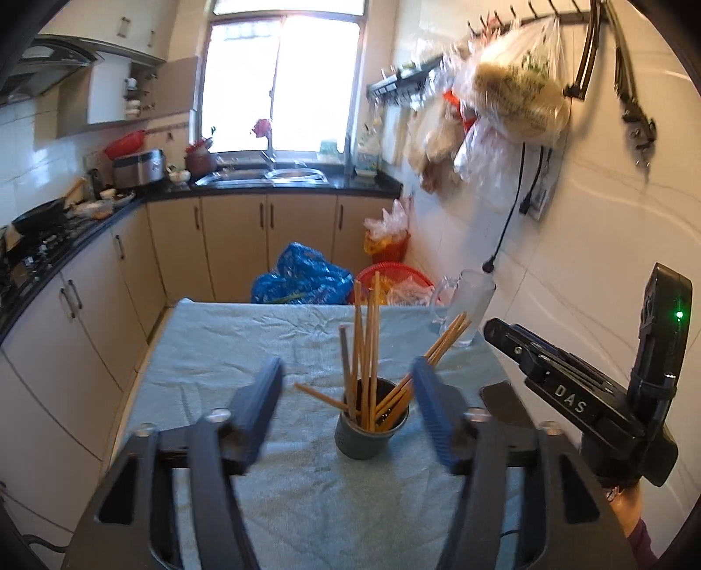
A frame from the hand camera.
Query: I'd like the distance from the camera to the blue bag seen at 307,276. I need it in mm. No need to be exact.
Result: Roughly 890mm.
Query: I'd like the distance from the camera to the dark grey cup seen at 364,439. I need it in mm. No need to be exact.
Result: Roughly 279mm.
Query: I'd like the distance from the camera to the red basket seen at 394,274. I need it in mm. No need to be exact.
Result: Roughly 1021mm.
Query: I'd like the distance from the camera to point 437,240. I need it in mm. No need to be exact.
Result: Roughly 1021mm.
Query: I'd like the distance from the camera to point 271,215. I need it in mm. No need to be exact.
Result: Roughly 1326mm.
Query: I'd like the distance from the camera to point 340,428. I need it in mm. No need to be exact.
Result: Roughly 312mm.
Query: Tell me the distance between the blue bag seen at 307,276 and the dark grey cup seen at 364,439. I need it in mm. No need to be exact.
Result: Roughly 668mm.
